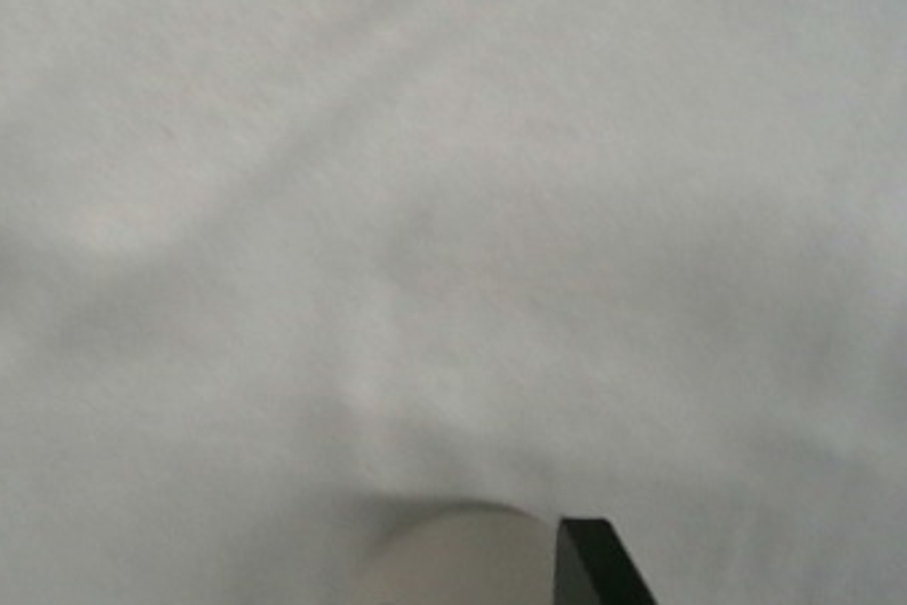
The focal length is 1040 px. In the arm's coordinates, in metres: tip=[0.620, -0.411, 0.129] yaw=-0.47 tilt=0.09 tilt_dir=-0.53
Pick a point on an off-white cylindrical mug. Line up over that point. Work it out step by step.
Off-white cylindrical mug: at (450, 582)
Going straight down, the gripper lands at: (241, 356)
Offset right in the image ~ 0.052 m
Offset up in the image ~ -0.051 m
Image right, in the arm's axes = (cos(yaw), sin(yaw)) = (cos(-0.47), sin(-0.47)) = (0.892, -0.453)
Image up, in the arm's axes = (-sin(yaw), cos(yaw)) = (0.453, 0.892)
Move = offset right * image right + offset up * image up = 0.052 * (0.892, -0.453) + (-0.051) * (0.453, 0.892) = (0.023, -0.069) m
New position = tip + move = (0.620, -0.411) + (0.023, -0.069) = (0.643, -0.480) m
Length of the move = sqrt(0.023**2 + (-0.069)**2) = 0.073 m
Lined up to begin with (within 0.02 m)? 0.073 >= 0.02, so no
